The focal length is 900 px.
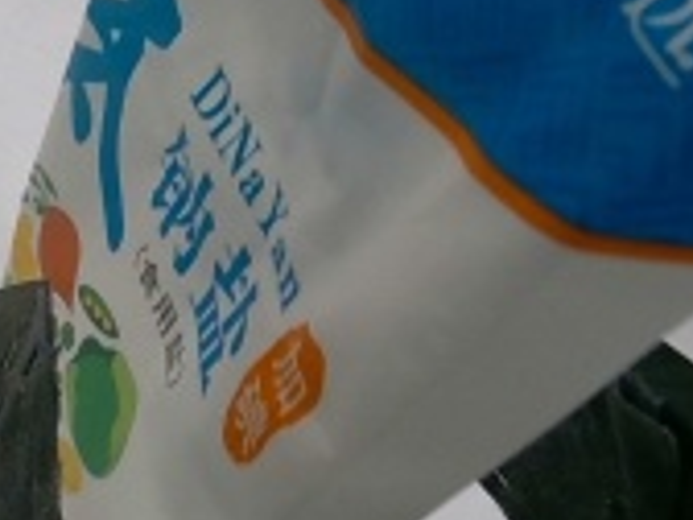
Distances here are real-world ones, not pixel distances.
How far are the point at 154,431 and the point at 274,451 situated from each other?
0.092 feet

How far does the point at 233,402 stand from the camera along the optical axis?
94mm

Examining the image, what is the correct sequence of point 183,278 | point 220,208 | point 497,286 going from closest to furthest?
point 497,286 → point 220,208 → point 183,278

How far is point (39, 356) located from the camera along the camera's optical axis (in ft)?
0.304

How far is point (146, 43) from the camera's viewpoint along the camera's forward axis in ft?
0.312

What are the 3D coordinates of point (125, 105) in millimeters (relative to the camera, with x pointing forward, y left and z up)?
(99, 25, 17)

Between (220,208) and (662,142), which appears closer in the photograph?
(662,142)

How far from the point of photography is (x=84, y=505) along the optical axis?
0.119 m

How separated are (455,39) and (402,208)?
0.045 ft

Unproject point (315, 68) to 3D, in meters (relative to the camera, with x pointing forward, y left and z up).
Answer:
(0.074, 0.003, 0.015)

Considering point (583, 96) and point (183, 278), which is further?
point (183, 278)

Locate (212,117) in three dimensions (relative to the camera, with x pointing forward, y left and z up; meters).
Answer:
(0.086, 0.013, 0.014)

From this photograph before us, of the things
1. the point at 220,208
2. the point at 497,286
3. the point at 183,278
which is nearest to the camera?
the point at 497,286

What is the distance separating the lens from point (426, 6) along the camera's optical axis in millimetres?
76

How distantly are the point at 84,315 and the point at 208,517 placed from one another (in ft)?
0.131

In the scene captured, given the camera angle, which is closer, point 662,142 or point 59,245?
point 662,142

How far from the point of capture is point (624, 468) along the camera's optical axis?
0.287 feet

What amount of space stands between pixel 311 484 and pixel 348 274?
0.020m

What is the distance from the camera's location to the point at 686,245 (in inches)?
2.46

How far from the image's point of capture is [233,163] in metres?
0.083

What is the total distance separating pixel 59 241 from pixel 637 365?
0.075m

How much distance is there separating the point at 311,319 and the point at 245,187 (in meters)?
0.014

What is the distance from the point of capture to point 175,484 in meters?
0.103
